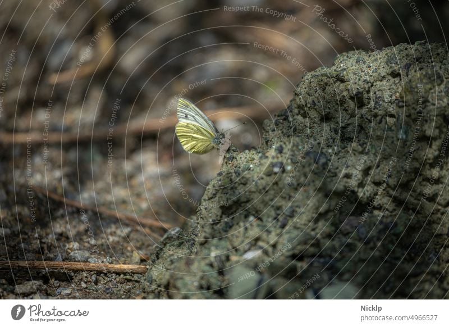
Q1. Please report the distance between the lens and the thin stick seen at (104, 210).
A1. The thin stick seen at (104, 210) sits about 43.8 centimeters away.

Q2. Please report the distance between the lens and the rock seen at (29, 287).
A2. The rock seen at (29, 287) sits about 35.3 centimeters away.

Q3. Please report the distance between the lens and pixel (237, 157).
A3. Pixel (237, 157) sits about 34.7 centimeters away.

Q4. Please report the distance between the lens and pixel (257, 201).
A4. Pixel (257, 201) sits about 33.2 centimeters away.

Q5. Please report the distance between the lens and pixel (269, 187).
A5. Pixel (269, 187) sits about 33.2 centimeters away.

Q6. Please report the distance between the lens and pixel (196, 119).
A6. Pixel (196, 119) sits about 37.4 centimeters away.

